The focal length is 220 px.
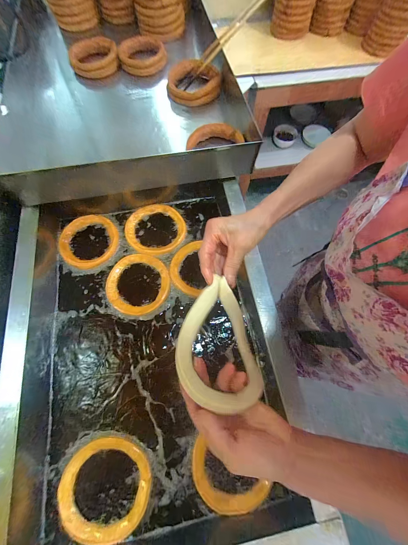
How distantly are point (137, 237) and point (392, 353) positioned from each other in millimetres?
600

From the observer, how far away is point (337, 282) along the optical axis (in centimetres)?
28.9

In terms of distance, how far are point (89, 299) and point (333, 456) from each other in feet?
1.85

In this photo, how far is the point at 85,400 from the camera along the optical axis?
1.596 feet

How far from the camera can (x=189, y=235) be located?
64.0cm

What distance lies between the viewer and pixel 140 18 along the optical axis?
0.79 metres

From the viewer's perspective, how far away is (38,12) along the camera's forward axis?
866 millimetres

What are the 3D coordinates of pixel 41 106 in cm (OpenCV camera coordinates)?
(-81.6, -83.2, 109.8)

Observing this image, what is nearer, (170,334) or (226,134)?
(170,334)

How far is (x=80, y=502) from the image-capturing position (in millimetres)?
420

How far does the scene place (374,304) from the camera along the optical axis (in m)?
0.23

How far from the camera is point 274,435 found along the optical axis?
24.7cm

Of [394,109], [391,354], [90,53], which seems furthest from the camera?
[90,53]

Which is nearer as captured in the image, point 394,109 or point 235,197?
point 394,109

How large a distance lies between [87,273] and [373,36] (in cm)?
151.3

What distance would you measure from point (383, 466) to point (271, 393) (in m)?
0.22

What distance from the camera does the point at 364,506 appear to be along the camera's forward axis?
0.22 metres

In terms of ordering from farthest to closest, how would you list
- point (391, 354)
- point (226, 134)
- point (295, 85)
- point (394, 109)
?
point (295, 85)
point (226, 134)
point (394, 109)
point (391, 354)

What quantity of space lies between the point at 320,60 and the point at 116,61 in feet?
3.40

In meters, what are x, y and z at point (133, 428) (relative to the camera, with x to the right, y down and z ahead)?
(-0.150, 0.333, 0.470)

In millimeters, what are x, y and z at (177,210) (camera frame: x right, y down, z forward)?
(-81, -189, 670)

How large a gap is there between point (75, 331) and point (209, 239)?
0.45 meters

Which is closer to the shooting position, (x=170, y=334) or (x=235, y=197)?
(x=170, y=334)
